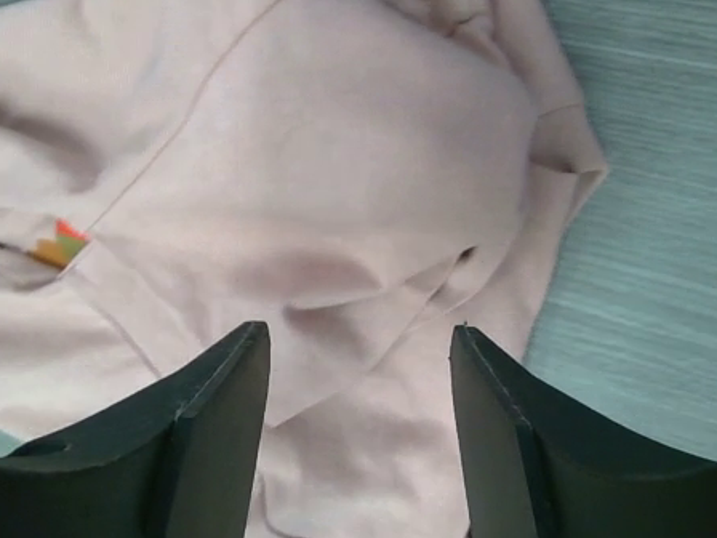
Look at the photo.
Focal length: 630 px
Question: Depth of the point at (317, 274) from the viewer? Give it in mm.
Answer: 239 mm

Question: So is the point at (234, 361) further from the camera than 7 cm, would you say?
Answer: yep

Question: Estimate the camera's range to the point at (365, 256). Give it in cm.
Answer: 22.6 cm

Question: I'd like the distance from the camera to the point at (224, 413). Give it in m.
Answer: 0.105 m

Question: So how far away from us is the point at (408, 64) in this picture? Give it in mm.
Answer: 186 mm

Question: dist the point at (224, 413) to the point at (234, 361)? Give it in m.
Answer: 0.012 m

